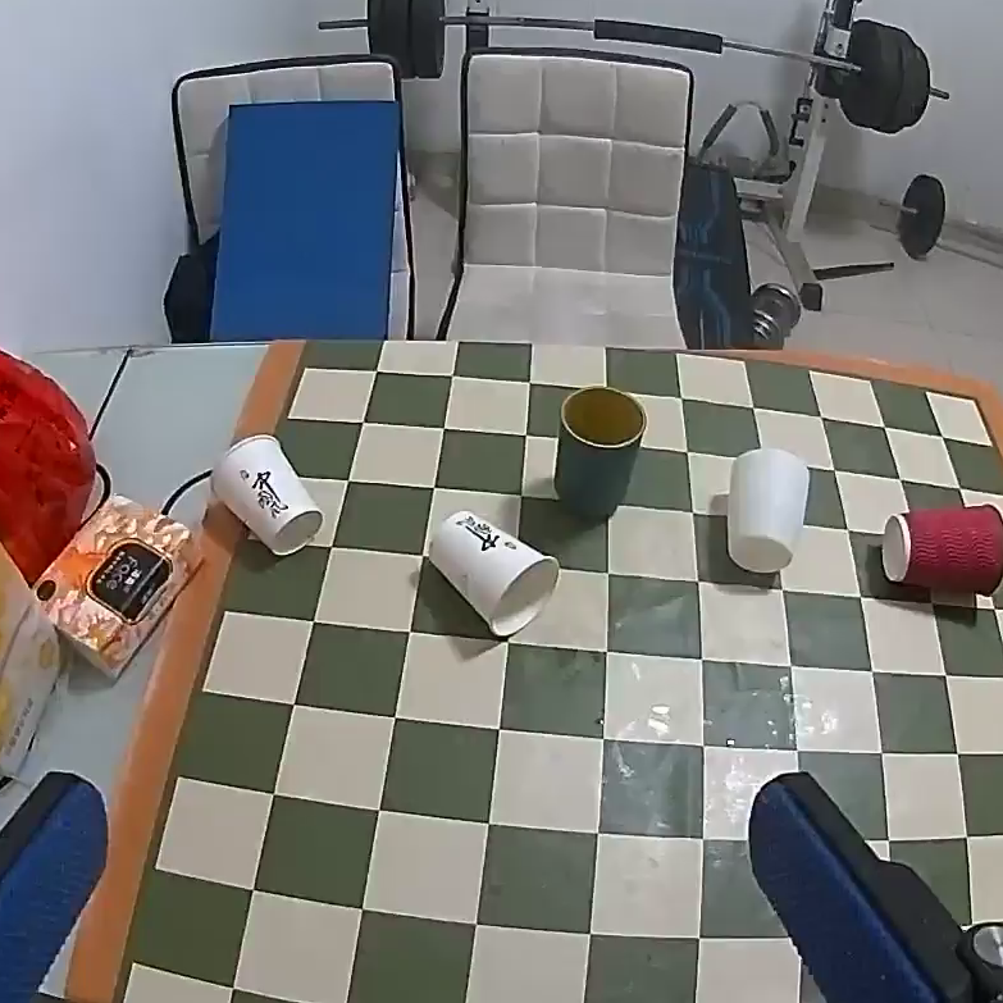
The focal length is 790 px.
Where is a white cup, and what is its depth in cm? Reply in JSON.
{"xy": [507, 583], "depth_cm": 57.6}
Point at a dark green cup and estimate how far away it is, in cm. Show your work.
Location: (600, 422)
Edges: (589, 521), (607, 387)
Apparent span = sqrt((607 - 589)^2 + (521 - 387)^2) = 135 px
Actual span: about 11.8 cm
Depth = focal length * actual span / apparent span = 790 * 11.8 / 135 = 69.1 cm
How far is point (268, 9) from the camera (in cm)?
154.4
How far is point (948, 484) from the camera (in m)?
0.699
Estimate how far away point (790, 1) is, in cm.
171.7
